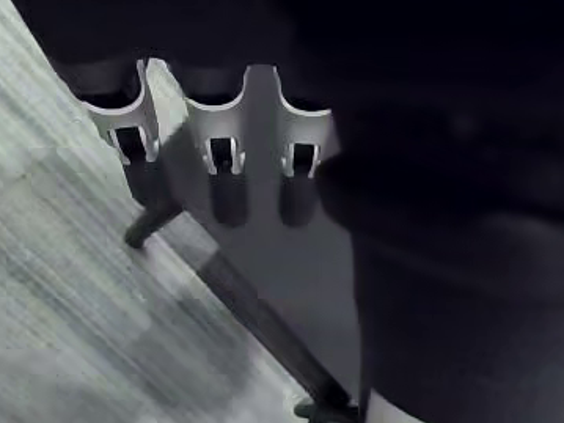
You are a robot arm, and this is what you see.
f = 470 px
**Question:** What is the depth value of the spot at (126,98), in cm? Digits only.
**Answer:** 11.5

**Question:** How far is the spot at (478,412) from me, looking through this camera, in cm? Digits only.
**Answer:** 6.2

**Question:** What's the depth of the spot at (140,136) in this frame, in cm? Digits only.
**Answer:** 14.4

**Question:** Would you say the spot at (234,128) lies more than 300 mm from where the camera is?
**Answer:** No

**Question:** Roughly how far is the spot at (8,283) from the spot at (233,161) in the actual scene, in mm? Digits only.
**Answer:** 549

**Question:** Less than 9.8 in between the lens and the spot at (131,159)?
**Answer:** Yes

